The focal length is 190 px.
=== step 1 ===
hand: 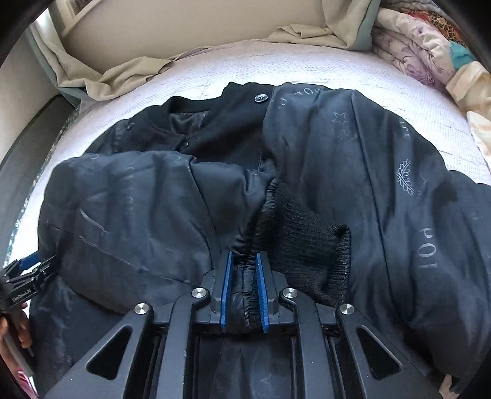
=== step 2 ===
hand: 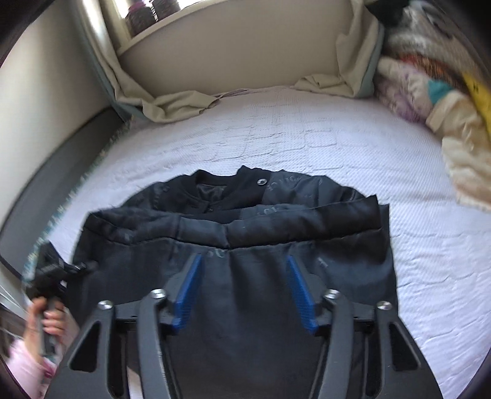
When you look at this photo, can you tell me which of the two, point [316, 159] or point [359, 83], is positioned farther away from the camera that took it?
point [359, 83]
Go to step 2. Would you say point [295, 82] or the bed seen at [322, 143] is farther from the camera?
point [295, 82]
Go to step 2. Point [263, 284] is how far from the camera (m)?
about 0.153 meters
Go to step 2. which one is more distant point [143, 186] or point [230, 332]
point [143, 186]
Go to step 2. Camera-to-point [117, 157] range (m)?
about 0.697 meters
